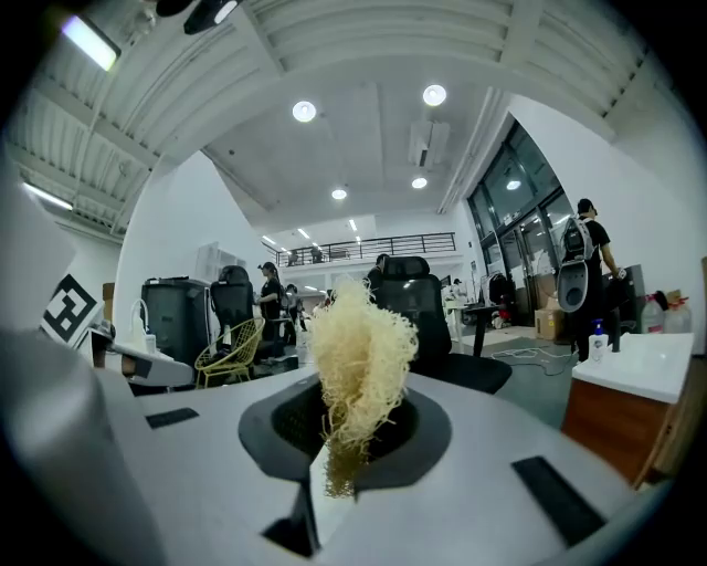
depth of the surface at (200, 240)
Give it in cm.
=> 219.1
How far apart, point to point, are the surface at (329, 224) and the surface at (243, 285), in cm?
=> 586.3
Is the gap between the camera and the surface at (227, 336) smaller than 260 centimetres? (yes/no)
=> yes
